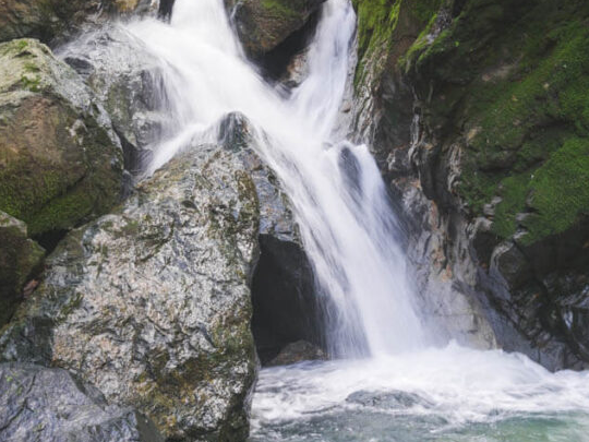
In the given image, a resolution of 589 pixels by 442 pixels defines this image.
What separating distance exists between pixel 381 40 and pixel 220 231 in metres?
4.32

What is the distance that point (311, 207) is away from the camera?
7.47 metres

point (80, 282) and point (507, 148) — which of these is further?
point (507, 148)

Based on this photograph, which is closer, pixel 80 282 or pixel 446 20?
pixel 80 282

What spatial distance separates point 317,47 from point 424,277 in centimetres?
550

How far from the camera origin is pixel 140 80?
8570 mm

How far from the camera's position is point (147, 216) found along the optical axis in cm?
550

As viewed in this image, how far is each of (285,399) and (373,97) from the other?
4440mm

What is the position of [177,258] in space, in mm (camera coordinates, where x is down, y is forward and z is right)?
(305, 5315, -996)

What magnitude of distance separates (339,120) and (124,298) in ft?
18.1

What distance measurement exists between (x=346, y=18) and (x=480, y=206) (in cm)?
610

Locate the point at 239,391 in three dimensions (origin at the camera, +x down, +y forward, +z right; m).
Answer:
(1.27, 4.78, -0.41)

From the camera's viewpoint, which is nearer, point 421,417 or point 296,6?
point 421,417

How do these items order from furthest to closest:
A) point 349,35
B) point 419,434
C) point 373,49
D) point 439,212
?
point 349,35 → point 373,49 → point 439,212 → point 419,434

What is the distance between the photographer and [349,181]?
8.29 m

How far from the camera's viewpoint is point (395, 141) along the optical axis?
792cm

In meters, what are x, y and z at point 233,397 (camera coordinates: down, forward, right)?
(1.30, 4.73, -0.45)

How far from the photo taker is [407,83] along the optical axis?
7.43m

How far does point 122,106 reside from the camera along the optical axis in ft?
26.7

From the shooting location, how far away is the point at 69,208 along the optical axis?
5.65 metres

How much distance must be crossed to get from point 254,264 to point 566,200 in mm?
2952

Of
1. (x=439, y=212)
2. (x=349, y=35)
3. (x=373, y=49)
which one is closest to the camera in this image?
(x=439, y=212)

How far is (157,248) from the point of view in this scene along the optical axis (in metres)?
5.32
